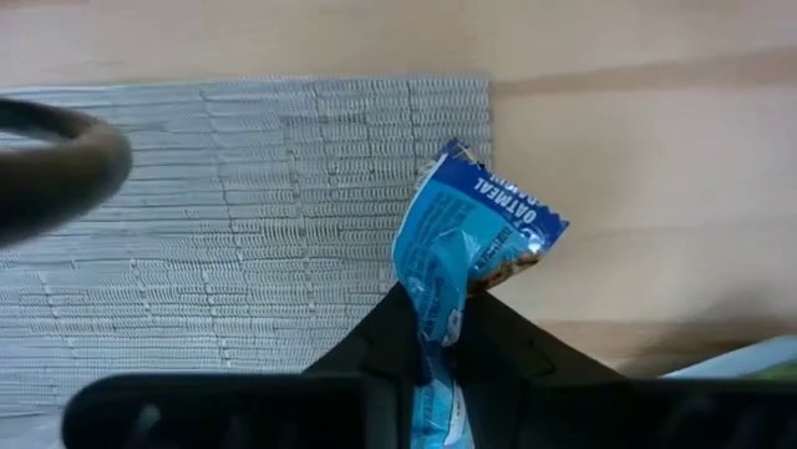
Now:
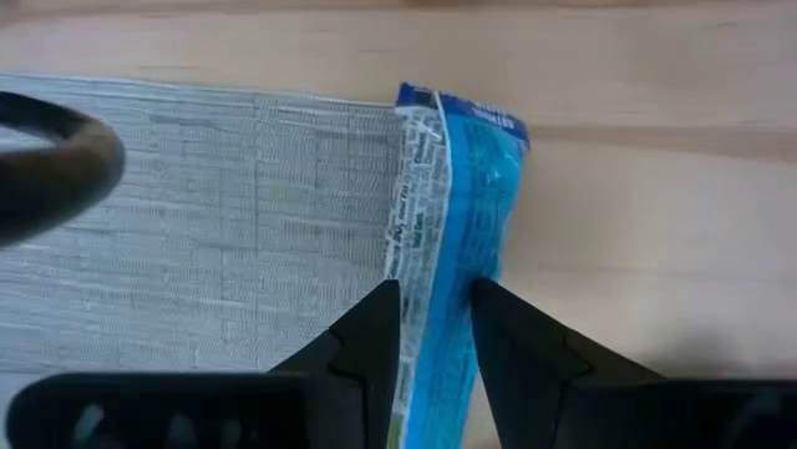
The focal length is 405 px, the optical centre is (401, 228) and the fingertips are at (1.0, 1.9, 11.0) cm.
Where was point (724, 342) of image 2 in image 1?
[764, 297]
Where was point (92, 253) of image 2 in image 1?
[59, 286]
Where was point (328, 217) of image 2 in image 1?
[311, 215]
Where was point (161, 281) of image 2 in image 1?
[141, 305]
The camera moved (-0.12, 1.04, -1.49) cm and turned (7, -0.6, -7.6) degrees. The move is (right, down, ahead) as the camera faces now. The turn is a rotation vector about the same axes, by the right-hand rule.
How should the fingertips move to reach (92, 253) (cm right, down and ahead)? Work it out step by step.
Same point in image 1: (59, 286)
Lens distortion: small
Without the rotation = (59, 286) rotated by (-7, 0.6, 7.6) degrees = (52, 290)
Parallax in x = 52 - 92 = -40 px
Pixels from centre = 52 - 401 = -349 px
Depth = (focal length · move right - pixels from centre · move ahead) / parallax = (405 · (-0.12) - (-349) · (-1.49)) / (-40) = (-48.6 - 520.01) / (-40) = -568.61 / (-40) = 14.2 cm
Right of the camera ≈ -11.0 cm
Down from the camera ≈ 0.9 cm
From the fingertips = (right, down, depth) - fingertips = (-11.0, 0.9, 14.2) - (1.0, 1.9, 11.0) = (-12.0, -1.0, 3.2) cm
Between the fingers? no
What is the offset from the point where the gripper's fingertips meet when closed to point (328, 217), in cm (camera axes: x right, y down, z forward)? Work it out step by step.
Same point in image 1: (311, 215)
Lens distortion: small
Without the rotation = (311, 215) rotated by (-7, 0.6, 7.6) degrees = (315, 253)
Parallax in y = 253 - 217 = 36 px
Pixels from centre = 253 - 228 = 25 px
Depth = (focal length · move down - pixels from centre · move ahead) / parallax = (405 · 1.04 - 25 · (-1.49)) / 36 = (421.2 - (-37.25)) / 36 = 458.45 / 36 = 12.7 cm
Right of the camera = (x - centre x) · depth / focal length = (328 - 401) · 12.7 / 405 = -2.3 cm
Down from the camera = (y - centre y) · depth / focal length = (217 - 228) · 12.7 / 405 = -0.3 cm
From the fingertips = (right, down, depth) - fingertips = (-2.3, -0.3, 12.7) - (1.0, 1.9, 11.0) = (-3.3, -2.2, 1.7) cm
Between the fingers? no
